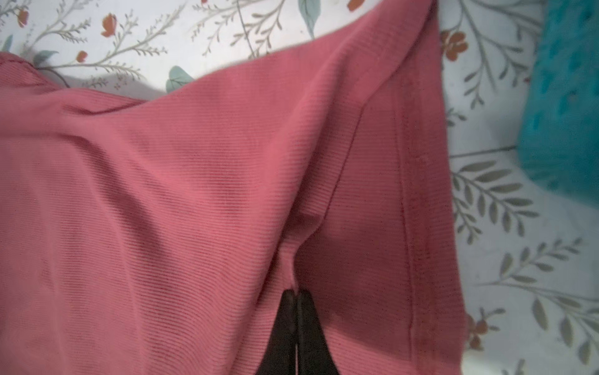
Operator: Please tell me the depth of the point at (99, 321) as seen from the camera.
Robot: The distance between the lens and the point at (99, 321) is 0.134m.
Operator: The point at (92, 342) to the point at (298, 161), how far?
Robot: The point at (92, 342) and the point at (298, 161) sit about 0.175m from each other.
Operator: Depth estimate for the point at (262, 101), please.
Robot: In this image, the depth of the point at (262, 101) is roughly 0.111m.
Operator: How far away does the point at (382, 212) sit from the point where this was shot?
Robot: The distance from the camera to the point at (382, 212) is 0.095m.
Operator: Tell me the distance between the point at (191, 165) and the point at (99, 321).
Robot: The direct distance between the point at (191, 165) and the point at (99, 321) works out to 0.116m.
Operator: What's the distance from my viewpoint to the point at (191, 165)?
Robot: From the lens, the point at (191, 165) is about 0.115m away.
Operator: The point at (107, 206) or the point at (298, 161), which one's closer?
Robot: In the depth comparison of the point at (298, 161) and the point at (107, 206), the closer one is the point at (298, 161).
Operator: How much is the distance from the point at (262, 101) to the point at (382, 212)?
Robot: The vector from the point at (262, 101) to the point at (382, 212) has a length of 0.079m.
